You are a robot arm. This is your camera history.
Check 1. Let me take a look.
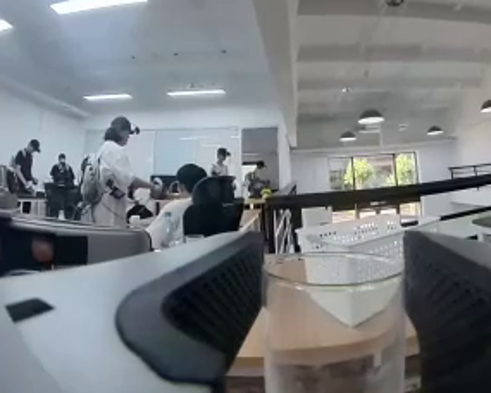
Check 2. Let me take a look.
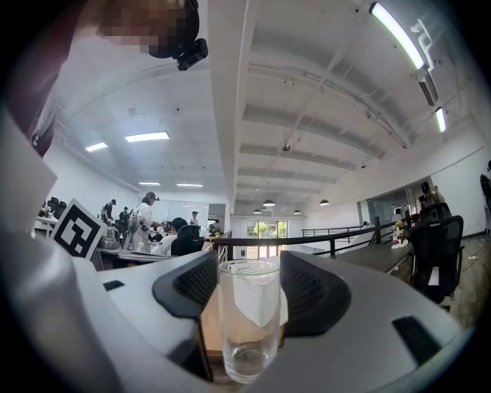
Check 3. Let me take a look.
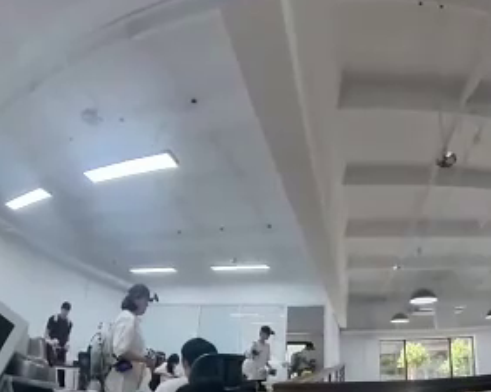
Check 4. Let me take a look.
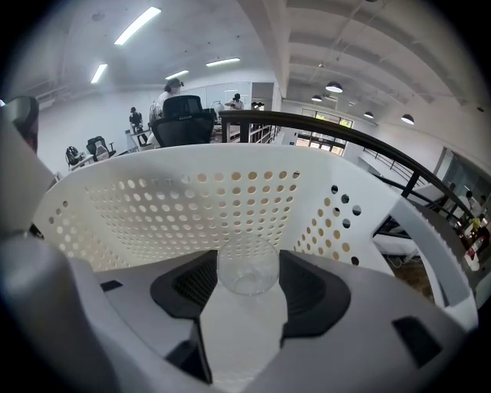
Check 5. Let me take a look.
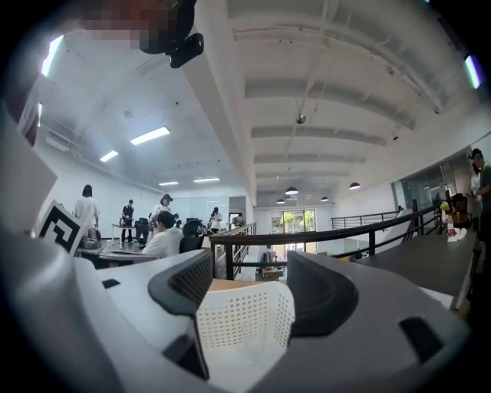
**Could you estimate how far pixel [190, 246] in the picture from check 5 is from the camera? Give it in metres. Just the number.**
1.07

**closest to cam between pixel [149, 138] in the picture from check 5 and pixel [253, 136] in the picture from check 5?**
pixel [149, 138] in the picture from check 5

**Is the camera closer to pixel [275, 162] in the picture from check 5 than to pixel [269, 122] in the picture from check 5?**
no

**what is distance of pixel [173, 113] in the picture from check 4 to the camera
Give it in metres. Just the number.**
0.69

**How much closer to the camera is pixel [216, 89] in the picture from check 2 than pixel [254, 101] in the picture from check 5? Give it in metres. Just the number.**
1.53

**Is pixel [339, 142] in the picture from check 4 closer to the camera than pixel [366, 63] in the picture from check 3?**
no

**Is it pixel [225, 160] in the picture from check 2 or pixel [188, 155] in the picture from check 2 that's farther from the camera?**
pixel [188, 155] in the picture from check 2

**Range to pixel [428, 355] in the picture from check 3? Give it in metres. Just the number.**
4.43

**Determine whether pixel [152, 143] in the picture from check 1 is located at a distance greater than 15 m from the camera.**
no

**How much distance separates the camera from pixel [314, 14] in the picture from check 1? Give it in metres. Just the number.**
3.19

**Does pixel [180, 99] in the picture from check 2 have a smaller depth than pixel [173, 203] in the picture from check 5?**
yes

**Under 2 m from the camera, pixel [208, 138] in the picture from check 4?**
yes

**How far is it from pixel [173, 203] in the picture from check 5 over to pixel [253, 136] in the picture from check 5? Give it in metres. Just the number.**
5.63

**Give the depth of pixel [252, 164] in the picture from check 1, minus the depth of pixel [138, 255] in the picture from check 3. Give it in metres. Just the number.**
-1.07

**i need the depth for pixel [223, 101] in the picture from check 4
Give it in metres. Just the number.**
4.29

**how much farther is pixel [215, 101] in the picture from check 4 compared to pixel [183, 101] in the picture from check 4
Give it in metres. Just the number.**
3.63

